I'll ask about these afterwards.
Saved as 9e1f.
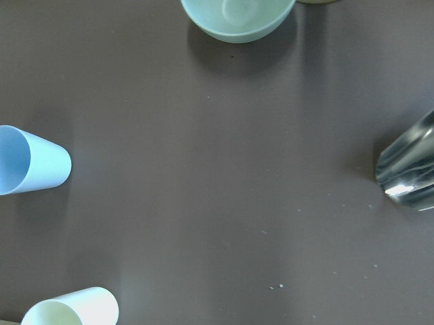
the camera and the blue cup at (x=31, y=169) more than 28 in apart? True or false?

false

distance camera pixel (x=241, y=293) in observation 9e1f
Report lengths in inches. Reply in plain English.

The depth is 14.0 in.

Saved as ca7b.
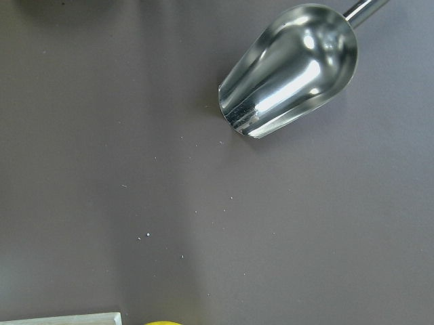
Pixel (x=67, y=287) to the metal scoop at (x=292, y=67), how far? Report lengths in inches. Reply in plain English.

It comes to 13.6 in.

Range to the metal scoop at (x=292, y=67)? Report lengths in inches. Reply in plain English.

Somewhere near 12.6 in.

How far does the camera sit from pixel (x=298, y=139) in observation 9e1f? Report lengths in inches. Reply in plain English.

Estimated at 14.3 in.

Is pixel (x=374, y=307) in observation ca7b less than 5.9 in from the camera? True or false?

false

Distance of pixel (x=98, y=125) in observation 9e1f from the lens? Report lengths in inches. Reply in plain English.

16.2 in or so.

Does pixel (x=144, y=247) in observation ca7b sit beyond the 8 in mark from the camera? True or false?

true

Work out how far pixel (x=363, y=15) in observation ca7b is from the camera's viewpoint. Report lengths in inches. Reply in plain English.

Looks like 11.7 in.

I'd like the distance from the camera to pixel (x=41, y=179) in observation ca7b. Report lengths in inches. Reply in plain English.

Pixel (x=41, y=179) in observation ca7b sits about 13.9 in away.

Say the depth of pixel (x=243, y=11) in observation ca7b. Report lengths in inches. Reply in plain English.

About 13.6 in from the camera.

